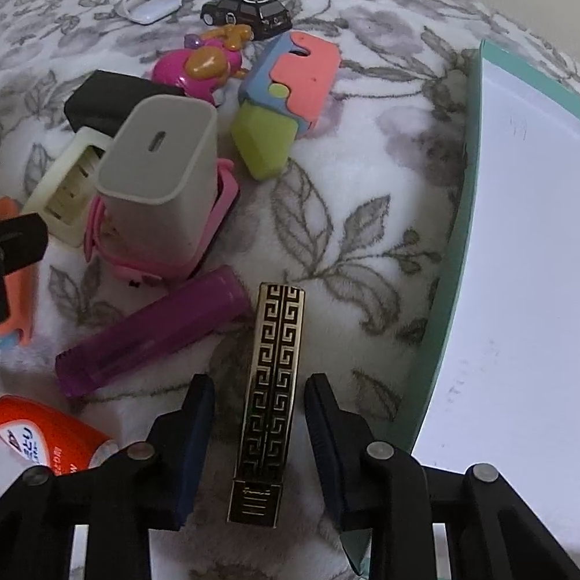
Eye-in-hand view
A rope from the camera is just long enough to reach the black toy car. Would it reach the gold patterned bar too?

yes

If the camera swivels sideways, in which direction, left or right, does the purple comb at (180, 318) get centred before it is lost?

left

